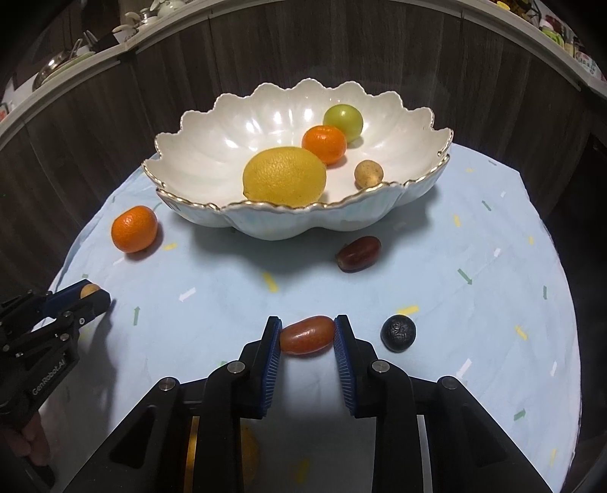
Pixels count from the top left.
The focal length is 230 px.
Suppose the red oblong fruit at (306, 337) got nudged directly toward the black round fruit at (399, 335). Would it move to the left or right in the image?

right

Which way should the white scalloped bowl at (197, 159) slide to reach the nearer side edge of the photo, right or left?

left

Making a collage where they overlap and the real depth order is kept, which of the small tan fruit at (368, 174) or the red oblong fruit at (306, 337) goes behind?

the small tan fruit

